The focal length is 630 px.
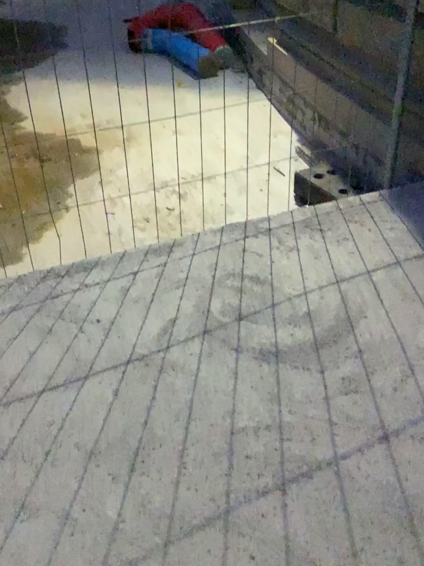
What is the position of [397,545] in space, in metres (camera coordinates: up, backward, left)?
(-0.59, -1.46, -0.42)

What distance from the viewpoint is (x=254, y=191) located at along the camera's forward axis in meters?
3.52

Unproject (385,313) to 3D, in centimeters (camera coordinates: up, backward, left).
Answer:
(-10, -213, -58)

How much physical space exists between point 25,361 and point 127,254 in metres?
0.70

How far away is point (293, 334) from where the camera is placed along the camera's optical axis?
2.06 metres

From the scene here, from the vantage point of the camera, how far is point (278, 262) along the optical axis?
2.40m

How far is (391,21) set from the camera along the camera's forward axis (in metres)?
2.93

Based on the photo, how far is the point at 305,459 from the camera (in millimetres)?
1660

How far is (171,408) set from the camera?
5.97 feet

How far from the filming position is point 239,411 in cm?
180

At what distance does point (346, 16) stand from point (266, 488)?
270 cm

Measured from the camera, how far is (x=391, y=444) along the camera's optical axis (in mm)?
1684

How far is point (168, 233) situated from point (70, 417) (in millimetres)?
1450

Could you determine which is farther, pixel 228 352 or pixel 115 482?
pixel 228 352

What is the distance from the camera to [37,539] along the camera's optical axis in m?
1.50

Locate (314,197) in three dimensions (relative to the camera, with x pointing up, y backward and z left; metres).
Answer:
(0.46, -3.37, -0.54)

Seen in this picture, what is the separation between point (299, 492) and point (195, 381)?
472mm

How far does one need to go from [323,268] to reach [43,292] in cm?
104

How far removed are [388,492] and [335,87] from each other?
104 inches
